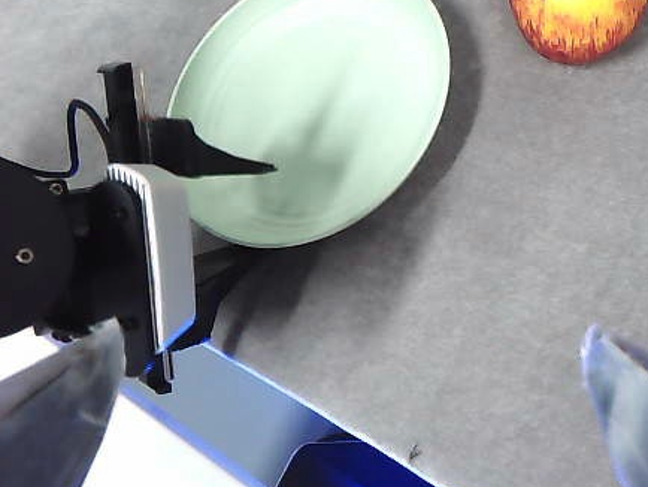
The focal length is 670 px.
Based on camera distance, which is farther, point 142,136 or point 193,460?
point 193,460

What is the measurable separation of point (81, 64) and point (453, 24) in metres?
0.32

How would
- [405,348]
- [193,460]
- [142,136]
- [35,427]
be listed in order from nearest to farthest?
[35,427] < [142,136] < [405,348] < [193,460]

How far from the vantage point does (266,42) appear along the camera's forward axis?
1.573ft

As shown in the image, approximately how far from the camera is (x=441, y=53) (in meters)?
0.39

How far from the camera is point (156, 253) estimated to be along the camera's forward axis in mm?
256

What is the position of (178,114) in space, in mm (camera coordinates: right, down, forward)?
(-101, -90, 472)

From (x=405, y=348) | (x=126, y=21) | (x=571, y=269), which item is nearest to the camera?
(x=571, y=269)

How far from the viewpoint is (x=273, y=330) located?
40.1 centimetres

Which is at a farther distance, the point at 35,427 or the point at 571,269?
the point at 571,269

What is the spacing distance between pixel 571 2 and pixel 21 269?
0.869 ft

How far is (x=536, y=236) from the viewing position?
13.65 inches

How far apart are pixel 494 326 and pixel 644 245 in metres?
0.08

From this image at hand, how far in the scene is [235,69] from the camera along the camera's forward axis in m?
0.48

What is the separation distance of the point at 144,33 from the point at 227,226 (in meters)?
0.21

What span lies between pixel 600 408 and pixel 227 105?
0.39 m

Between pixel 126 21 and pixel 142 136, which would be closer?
pixel 142 136

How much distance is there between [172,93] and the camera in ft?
1.66

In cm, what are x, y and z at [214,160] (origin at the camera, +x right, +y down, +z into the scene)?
(-5.7, -4.4, 35.5)

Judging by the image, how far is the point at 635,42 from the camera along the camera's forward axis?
0.35 metres

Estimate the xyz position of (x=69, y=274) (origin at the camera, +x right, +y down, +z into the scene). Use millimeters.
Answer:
(-94, 11, 255)

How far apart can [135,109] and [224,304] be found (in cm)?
15.4

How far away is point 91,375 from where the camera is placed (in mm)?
117
